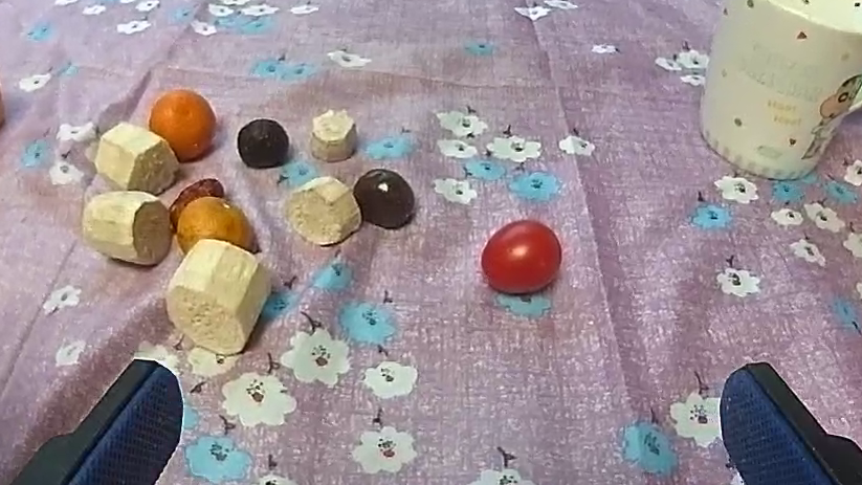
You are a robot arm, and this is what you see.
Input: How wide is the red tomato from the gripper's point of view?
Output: To grasp the red tomato, the gripper must open about 3.2 centimetres.
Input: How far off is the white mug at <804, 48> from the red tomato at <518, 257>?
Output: Measured in 3D, the distance from the red tomato at <518, 257> to the white mug at <804, 48> is 17.9 centimetres.
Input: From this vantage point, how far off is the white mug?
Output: The estimated depth of the white mug from the camera is 27.9 centimetres.
